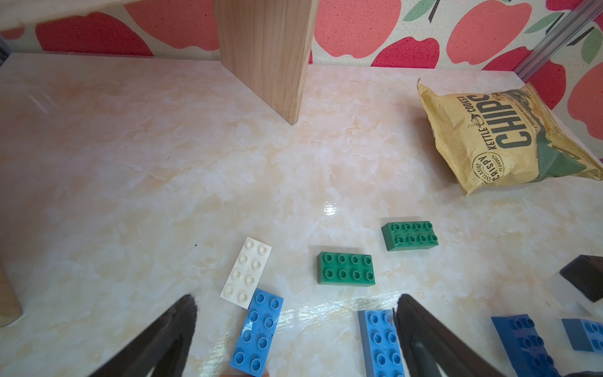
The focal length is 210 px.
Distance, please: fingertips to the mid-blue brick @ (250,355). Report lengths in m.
0.146 meters in a straight line.
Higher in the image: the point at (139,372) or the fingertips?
The fingertips are higher in the image.
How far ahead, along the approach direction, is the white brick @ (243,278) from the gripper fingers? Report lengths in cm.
Approx. 9.7 centimeters.
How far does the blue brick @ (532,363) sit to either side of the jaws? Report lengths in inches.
Maybe 9.7 inches right.
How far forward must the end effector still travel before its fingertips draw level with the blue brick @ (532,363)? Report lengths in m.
Still 0.055 meters.
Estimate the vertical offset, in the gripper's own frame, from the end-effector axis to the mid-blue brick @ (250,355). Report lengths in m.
It's 0.132 meters down.
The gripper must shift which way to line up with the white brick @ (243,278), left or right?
Should be left.
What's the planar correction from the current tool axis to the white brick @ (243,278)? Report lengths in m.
Move the gripper 0.058 meters left and 0.097 meters down.
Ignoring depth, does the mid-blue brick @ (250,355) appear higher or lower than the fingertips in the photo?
In the photo, the mid-blue brick @ (250,355) appears lower than the fingertips.
